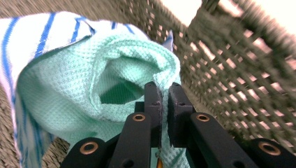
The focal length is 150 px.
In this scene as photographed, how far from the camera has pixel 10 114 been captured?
0.15m

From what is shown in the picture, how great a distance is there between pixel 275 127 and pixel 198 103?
0.07 m

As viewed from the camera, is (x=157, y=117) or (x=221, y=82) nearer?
(x=157, y=117)

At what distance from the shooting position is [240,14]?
0.08 m

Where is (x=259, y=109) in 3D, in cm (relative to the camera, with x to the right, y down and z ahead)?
(8.4, 1.9, 11.3)

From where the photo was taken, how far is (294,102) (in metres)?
0.09

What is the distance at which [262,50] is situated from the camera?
0.266 feet

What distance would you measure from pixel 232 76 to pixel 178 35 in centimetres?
5.4

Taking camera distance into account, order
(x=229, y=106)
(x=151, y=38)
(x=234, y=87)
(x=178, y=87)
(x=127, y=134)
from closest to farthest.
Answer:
1. (x=127, y=134)
2. (x=178, y=87)
3. (x=234, y=87)
4. (x=229, y=106)
5. (x=151, y=38)

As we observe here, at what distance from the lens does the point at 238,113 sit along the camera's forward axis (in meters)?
0.14

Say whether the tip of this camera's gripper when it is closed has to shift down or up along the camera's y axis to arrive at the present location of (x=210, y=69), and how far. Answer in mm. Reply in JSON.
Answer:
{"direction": "up", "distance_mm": 20}

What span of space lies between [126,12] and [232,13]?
13.6cm

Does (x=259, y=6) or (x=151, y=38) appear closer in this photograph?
(x=259, y=6)

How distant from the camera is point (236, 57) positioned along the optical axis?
3.89 inches

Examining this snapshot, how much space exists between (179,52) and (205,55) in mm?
31

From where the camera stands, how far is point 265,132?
0.404 feet

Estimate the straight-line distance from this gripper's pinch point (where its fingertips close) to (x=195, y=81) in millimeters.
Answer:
64

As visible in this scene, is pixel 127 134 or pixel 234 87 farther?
pixel 234 87

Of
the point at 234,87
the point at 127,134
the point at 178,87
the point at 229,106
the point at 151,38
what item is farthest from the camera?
the point at 151,38

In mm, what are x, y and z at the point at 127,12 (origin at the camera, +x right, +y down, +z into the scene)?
(-25, -86, 182)

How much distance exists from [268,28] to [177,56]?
3.42 inches

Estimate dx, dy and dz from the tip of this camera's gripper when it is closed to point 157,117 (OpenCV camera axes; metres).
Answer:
(-0.005, 0.010, -0.035)

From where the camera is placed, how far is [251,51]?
8.7 centimetres

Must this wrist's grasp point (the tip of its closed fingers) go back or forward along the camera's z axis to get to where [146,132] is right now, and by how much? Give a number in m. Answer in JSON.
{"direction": "back", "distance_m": 0.052}

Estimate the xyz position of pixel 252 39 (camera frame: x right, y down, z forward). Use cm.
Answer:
(5.7, -2.4, 8.1)

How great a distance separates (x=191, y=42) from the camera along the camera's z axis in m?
0.12
